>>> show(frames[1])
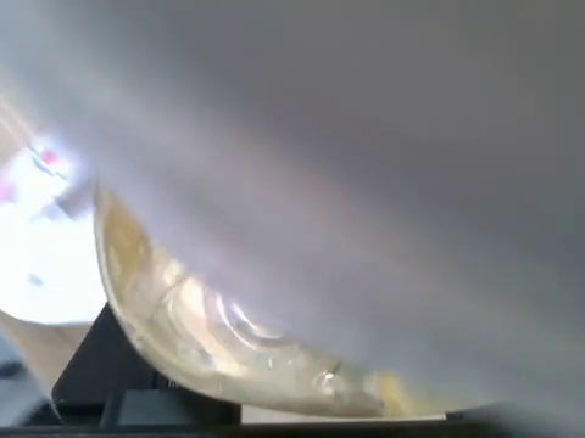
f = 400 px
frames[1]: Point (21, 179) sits 29.7 centimetres from the camera.
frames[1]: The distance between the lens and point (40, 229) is 28.6 centimetres.
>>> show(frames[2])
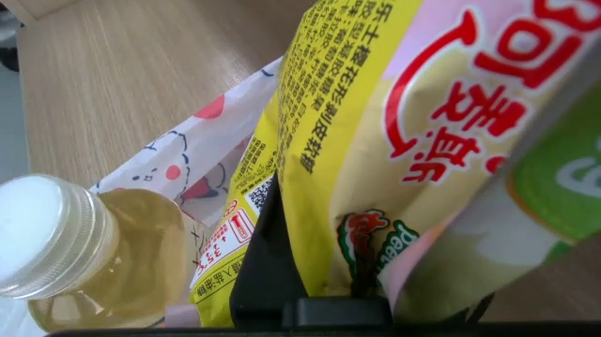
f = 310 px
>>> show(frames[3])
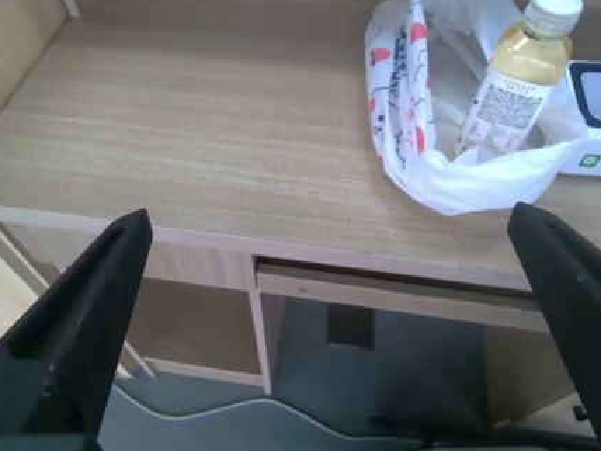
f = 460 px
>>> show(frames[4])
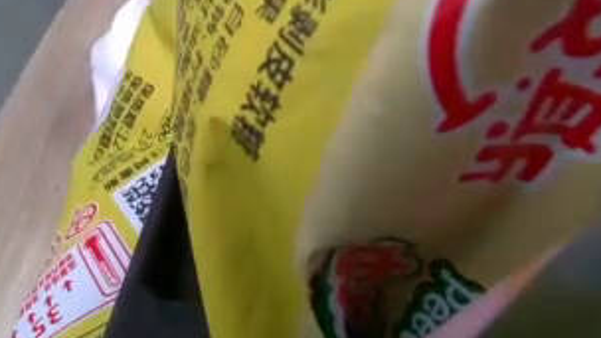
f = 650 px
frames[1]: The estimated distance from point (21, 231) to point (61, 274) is 5.0 centimetres.
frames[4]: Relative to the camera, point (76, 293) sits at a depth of 9.8 centimetres.
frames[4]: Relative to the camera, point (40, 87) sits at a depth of 45.7 centimetres.
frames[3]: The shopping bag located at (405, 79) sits 47.7 centimetres from the camera.
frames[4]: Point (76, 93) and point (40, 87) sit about 2.8 centimetres from each other.
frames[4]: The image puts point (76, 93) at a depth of 47.5 centimetres.
